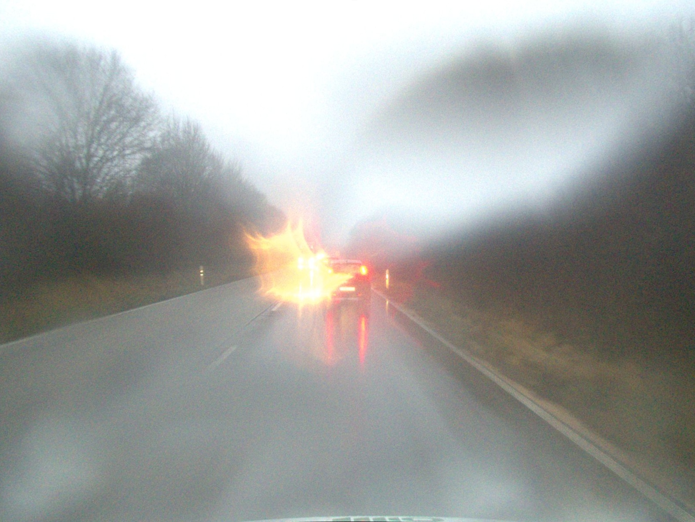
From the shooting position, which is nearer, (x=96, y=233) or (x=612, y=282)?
(x=612, y=282)

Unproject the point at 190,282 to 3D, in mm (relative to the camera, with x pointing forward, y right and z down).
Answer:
(42691, -9530, 1251)

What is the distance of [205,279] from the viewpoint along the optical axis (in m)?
34.4

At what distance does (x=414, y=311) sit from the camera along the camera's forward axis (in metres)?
20.4

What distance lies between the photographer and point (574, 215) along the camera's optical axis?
22082mm

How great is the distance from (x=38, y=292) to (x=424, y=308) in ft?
39.9

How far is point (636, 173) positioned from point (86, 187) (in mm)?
21186

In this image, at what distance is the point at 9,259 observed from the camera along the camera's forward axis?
69.2 feet

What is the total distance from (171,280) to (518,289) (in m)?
20.8

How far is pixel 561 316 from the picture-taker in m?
20.9

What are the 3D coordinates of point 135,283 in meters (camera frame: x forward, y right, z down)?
(32.85, -9.89, 1.01)

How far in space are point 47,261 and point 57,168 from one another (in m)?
5.19

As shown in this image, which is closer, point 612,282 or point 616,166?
point 612,282

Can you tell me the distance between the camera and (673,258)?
1445 cm

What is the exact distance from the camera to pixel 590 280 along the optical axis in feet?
56.6

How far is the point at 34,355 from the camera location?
10837 mm

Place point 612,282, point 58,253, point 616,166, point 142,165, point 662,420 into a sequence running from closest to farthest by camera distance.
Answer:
point 662,420
point 612,282
point 616,166
point 58,253
point 142,165

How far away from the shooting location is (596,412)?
7127 mm

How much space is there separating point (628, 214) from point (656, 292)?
12.1ft

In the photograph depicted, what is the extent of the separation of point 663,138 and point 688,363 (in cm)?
680

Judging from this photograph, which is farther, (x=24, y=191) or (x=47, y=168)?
(x=47, y=168)

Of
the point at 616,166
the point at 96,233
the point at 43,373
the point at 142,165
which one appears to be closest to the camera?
the point at 43,373

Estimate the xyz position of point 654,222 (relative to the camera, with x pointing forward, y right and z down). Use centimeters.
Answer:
(1420, 624, -75)
